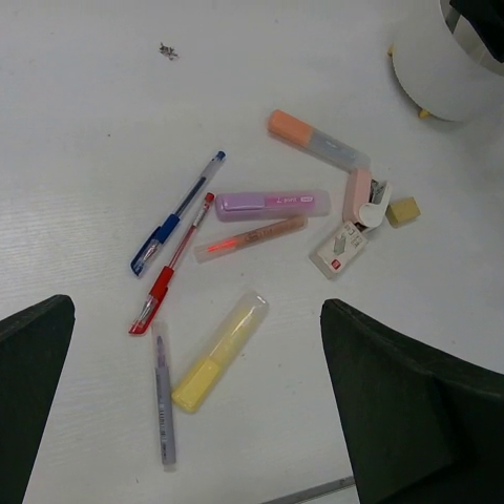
Prompt: If the image were rotated 180 degrees, which side of the blue pen at <177, 213> would the white block at <338, 248> be on, right or left?
Response: left

Prompt: If pixel rows were numbered from the bottom of the photo upward, which of the yellow marker at <222, 351> or the purple marker at <271, 204> would sit on a higher-numbered row?
Response: the purple marker

Prompt: Taking image rows numbered from the top, is the row of the yellow marker at <222, 351> minus the row of the white block at <338, 248> positive or negative?
Response: positive

Prompt: Between the white block at <338, 248> and the red pen at <171, 265>, which would min() with key set to pixel x return, the red pen at <171, 265> or the white block at <338, 248>?
Response: the red pen

Prompt: Drawing a vertical line through the tan block at <401, 211>, how many of the red pen at <171, 265> and the tan block at <401, 211> lie strictly to its right in the picture: one or none?
Response: none

Prompt: Should someone who says the orange marker at <317, 141> appears right of the gripper in the wrist camera view be corrected?
Response: no

